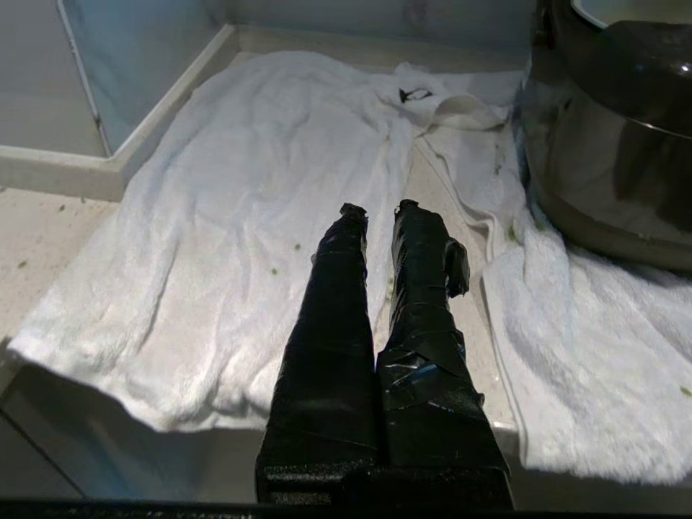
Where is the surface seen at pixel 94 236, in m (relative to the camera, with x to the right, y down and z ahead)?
(-0.234, -0.021, 0.418)

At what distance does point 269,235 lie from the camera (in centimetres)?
44.3

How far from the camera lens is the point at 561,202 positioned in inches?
16.18

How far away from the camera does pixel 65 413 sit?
1.518 feet

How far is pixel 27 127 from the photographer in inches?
17.07

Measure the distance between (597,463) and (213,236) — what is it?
354mm

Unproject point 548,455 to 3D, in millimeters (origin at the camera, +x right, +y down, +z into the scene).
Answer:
(137, 134, 323)

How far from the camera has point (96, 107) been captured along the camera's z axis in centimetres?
41.6

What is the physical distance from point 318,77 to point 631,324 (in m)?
0.506

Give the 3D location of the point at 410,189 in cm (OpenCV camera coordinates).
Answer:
(7.0, -7.6, 52.1)

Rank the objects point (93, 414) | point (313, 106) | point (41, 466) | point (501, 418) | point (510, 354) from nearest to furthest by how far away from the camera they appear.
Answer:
point (501, 418), point (510, 354), point (41, 466), point (93, 414), point (313, 106)

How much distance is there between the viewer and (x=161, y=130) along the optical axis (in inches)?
20.65

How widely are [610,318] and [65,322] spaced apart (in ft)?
1.437

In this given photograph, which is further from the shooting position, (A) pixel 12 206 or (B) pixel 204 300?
(A) pixel 12 206

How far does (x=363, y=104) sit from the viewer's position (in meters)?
0.633

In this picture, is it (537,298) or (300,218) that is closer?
(537,298)

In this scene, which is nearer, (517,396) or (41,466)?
(517,396)

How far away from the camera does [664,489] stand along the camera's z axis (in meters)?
0.359

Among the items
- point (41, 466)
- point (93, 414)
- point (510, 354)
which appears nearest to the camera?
point (510, 354)

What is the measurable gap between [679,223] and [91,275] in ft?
1.544

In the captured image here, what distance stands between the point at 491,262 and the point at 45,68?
1.398 ft

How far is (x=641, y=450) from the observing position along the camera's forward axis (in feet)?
1.054

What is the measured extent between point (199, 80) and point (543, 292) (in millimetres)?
498
